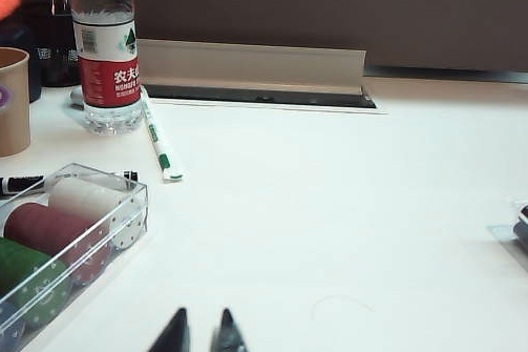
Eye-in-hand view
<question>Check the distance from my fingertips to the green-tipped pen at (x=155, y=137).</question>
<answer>around 439 millimeters</answer>
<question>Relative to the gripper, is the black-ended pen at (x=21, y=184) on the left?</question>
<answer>yes</answer>
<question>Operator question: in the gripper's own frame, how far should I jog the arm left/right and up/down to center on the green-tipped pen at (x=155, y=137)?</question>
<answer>97 millimeters left, 174 millimeters down</answer>
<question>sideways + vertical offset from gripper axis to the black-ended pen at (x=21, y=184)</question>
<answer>190 millimeters left, 157 millimeters down</answer>
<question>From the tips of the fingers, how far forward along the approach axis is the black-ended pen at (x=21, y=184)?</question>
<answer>around 276 millimeters</answer>
